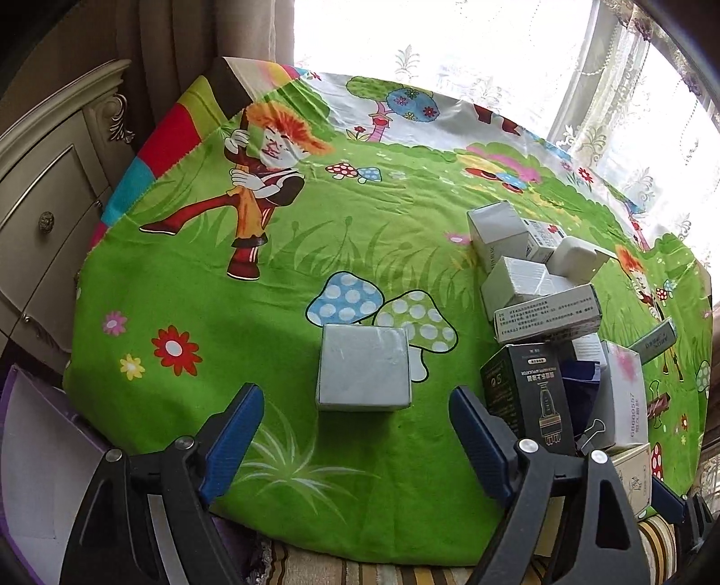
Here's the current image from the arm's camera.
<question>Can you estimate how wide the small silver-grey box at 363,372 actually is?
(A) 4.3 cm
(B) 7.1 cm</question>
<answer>(A) 4.3 cm</answer>
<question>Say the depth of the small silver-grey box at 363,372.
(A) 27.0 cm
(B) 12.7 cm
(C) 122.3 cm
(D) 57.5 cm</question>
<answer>(B) 12.7 cm</answer>
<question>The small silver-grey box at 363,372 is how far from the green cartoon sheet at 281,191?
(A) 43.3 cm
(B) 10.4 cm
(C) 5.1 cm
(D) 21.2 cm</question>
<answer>(D) 21.2 cm</answer>
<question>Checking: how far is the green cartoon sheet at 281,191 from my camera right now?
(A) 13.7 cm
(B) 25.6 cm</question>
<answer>(B) 25.6 cm</answer>
